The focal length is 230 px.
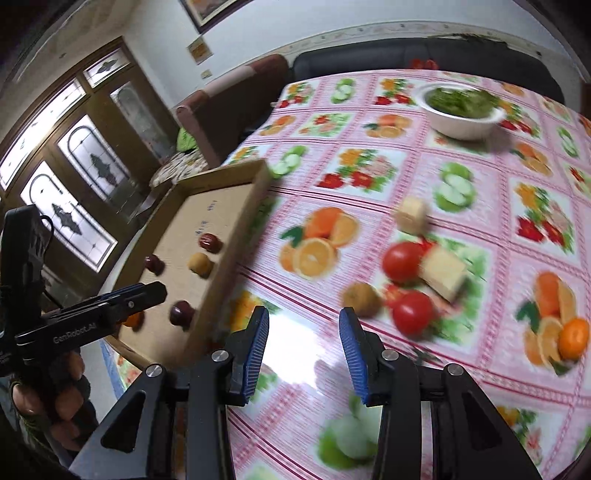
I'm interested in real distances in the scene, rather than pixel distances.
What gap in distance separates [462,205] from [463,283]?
90 mm

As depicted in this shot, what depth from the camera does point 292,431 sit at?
13.1cm

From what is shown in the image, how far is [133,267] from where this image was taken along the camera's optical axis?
290mm

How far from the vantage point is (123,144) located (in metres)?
1.989

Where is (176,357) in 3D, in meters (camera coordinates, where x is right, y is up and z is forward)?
(-0.133, -0.110, 0.197)

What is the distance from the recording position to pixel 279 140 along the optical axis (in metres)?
0.397

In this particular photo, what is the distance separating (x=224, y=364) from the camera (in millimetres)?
73

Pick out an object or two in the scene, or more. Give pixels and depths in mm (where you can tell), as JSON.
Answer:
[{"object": "brown round fruit", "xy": [360, 299], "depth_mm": 158}, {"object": "mandarin", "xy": [572, 338]}]

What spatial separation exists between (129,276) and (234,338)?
0.309 metres

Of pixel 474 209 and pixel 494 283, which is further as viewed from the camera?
pixel 474 209

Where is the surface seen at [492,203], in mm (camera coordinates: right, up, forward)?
(202, 54, 174)

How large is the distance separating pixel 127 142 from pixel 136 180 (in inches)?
21.67

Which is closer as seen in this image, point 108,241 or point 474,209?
point 474,209

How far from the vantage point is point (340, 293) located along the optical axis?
0.189m

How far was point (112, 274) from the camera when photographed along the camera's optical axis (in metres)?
2.163

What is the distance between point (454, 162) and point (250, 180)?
294 mm

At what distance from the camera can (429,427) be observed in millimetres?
101

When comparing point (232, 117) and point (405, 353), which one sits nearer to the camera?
point (405, 353)
